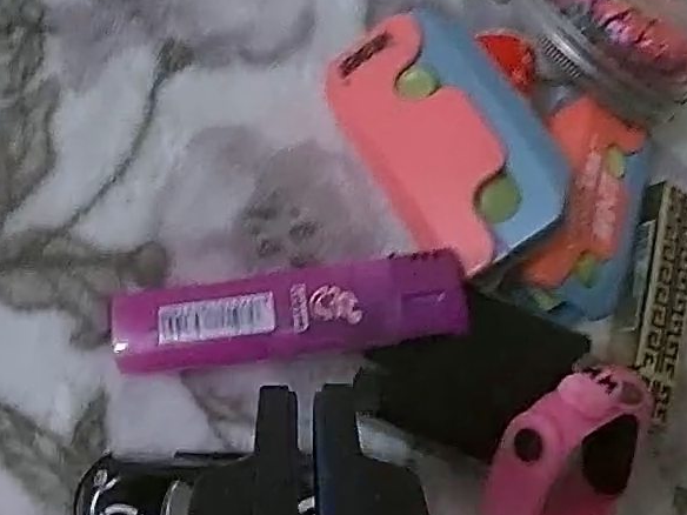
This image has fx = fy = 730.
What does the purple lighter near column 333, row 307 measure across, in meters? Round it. 0.02 m
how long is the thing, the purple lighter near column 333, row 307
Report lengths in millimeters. 78 mm
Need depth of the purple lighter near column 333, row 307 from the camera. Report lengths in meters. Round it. 0.15 m
